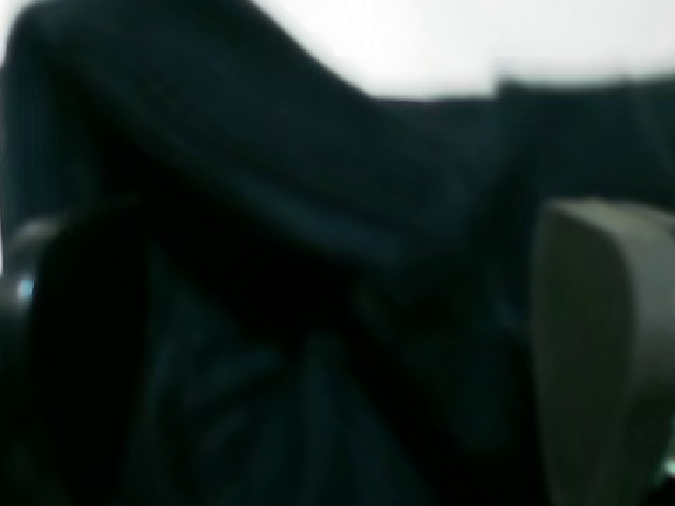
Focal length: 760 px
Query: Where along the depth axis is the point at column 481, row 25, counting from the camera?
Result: 10.4 in
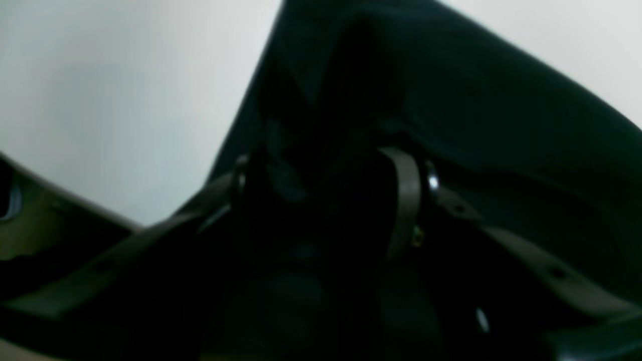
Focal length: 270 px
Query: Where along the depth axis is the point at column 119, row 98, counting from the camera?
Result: 4.8 in
